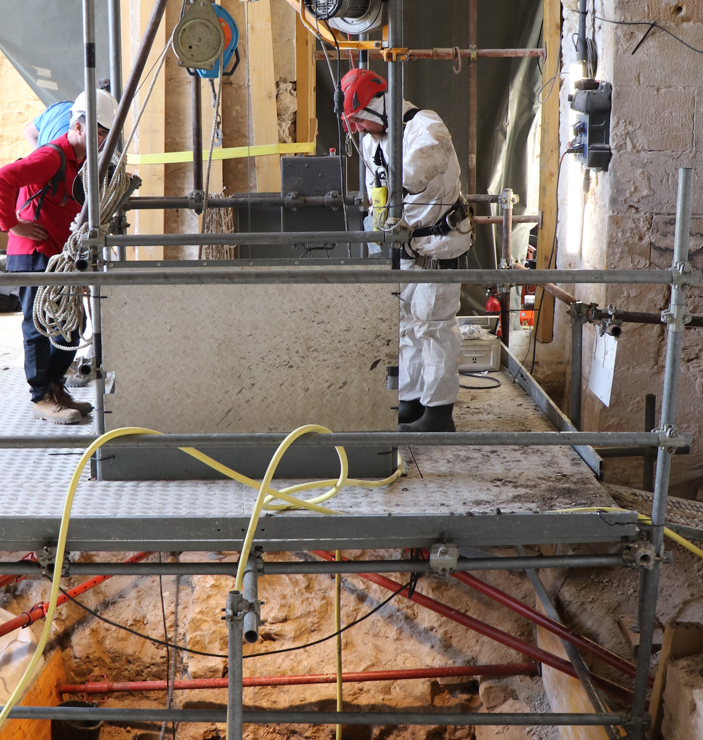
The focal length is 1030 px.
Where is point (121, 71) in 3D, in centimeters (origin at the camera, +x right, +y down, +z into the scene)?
(-99, -129, 432)

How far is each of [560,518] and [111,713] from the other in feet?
5.42

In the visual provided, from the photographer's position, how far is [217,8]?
4120 millimetres

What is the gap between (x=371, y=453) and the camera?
12.6ft

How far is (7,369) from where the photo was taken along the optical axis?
5517mm

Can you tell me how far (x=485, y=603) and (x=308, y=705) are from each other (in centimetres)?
113

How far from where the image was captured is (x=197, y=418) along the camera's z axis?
12.2 ft

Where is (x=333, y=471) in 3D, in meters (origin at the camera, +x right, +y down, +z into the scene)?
(-0.07, 0.38, 3.88)

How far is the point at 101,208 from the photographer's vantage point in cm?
374

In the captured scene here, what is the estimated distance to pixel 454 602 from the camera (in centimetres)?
569

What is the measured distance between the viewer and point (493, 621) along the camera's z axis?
18.0 ft

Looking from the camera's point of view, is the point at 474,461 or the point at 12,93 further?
the point at 12,93

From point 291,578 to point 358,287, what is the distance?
2.94 m

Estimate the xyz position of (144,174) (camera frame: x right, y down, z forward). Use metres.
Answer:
(-1.38, -1.30, 6.72)

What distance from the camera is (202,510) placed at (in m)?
3.49

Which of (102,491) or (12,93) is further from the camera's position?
(12,93)

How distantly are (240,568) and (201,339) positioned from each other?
2.79ft

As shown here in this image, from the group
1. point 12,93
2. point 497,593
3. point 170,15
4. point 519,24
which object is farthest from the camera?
point 12,93

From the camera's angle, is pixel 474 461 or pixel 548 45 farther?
pixel 548 45

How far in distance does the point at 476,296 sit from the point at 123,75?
3515mm

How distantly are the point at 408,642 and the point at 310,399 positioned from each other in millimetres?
2386

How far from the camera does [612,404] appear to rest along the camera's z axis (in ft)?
18.7

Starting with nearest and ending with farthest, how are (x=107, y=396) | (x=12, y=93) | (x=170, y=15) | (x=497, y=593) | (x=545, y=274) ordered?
1. (x=545, y=274)
2. (x=107, y=396)
3. (x=497, y=593)
4. (x=170, y=15)
5. (x=12, y=93)
